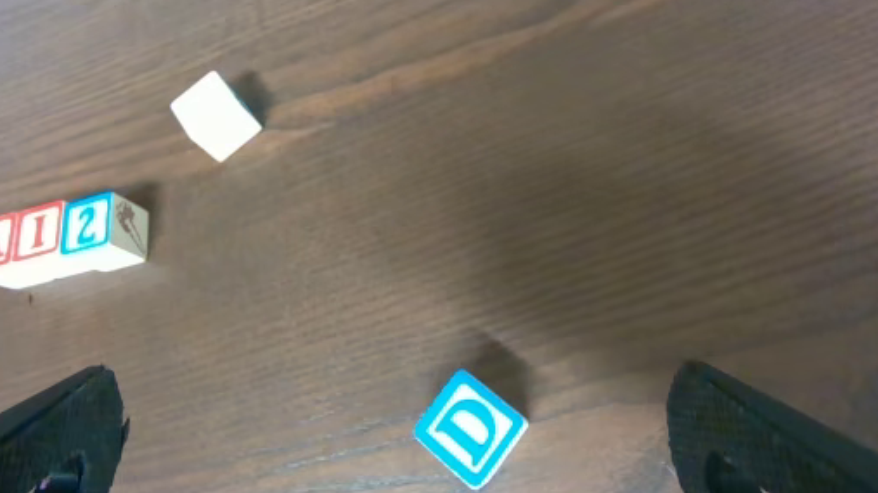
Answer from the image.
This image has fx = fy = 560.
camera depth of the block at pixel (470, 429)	199 mm
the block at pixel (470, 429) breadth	30 mm
